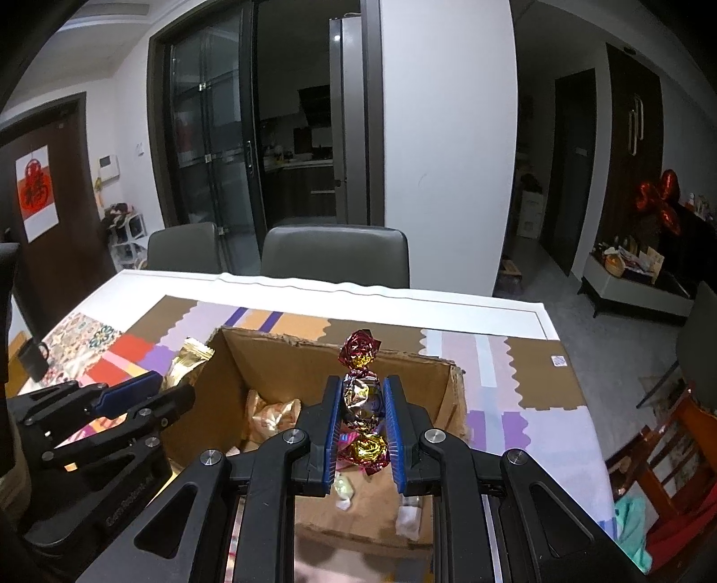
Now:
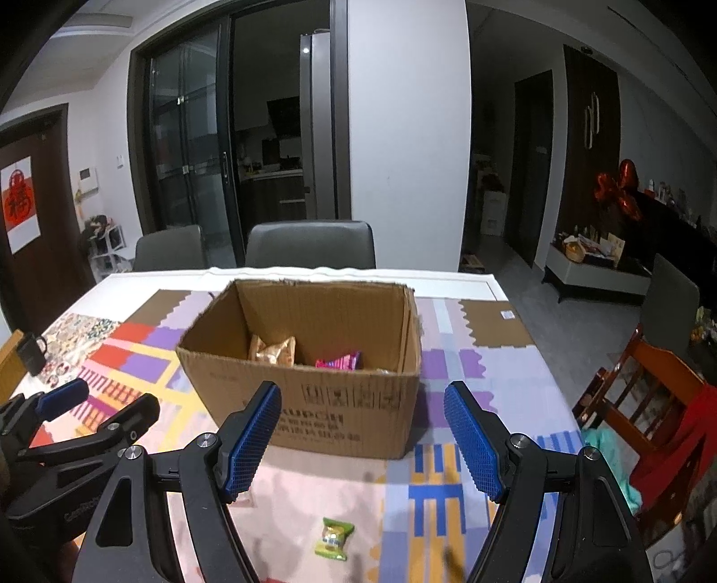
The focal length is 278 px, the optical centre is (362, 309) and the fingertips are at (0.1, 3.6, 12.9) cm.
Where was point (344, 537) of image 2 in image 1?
out of view
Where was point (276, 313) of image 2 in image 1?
[277, 369]
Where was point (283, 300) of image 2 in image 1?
[285, 357]
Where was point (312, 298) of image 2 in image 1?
[320, 360]
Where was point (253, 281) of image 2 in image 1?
[244, 334]
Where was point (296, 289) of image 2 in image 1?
[300, 350]
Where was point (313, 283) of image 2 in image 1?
[321, 345]
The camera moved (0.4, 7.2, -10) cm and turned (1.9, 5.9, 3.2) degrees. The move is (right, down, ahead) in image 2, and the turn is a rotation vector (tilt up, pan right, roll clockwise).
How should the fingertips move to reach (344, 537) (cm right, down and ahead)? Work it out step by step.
In image 1: out of view, so can't triangulate
Estimated depth ≈ 20.1 cm
Right of the camera ≈ -1.7 cm
Down from the camera ≈ 22.2 cm
Offset = (right, down, depth) - fingertips = (-1.7, 22.2, 20.1) - (0.1, 3.6, 12.9) = (-1.8, 18.6, 7.2) cm
Between the fingers? no
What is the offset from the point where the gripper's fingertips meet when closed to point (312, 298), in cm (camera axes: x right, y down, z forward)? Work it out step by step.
In image 1: (320, 360)
Lens distortion: small
Corrected for the turn = (320, 360) rotated by (-1.9, -5.9, -3.2) degrees = (293, 374)
Parallax in y = 374 - 298 = 76 px
Pixels from centre = 374 - 309 = 65 px
Depth = (focal length * move down - pixels from centre * move ahead) / parallax = (278 * 7.2 - 65 * (-10)) / 76 = (2001.6 - (-650)) / 76 = 2651.6 / 76 = 34.9 cm
Right of the camera = (x - centre x) * depth / focal length = (312 - 362) * 34.9 / 278 = -6.3 cm
Down from the camera = (y - centre y) * depth / focal length = (298 - 309) * 34.9 / 278 = -1.4 cm
Offset = (right, down, depth) - fingertips = (-6.3, -1.4, 34.9) - (0.1, 3.6, 12.9) = (-6.4, -5.0, 22.0) cm
Between the fingers? no
